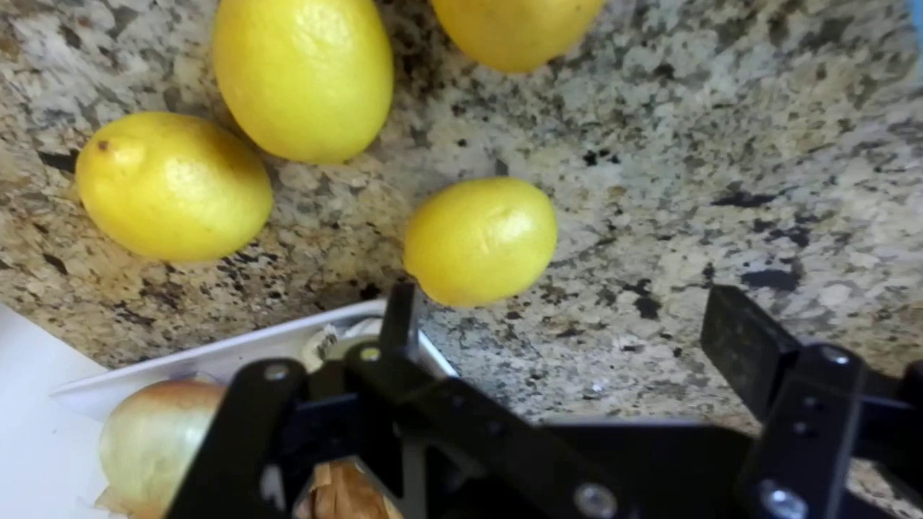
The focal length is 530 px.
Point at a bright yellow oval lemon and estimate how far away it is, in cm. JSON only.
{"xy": [303, 60], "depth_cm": 15.5}
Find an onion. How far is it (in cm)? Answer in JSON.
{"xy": [155, 427], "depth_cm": 31.6}
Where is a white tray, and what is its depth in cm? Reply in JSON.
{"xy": [91, 395], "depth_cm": 35.9}
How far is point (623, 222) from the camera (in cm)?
26.3
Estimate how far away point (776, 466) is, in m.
0.07
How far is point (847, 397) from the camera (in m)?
0.10
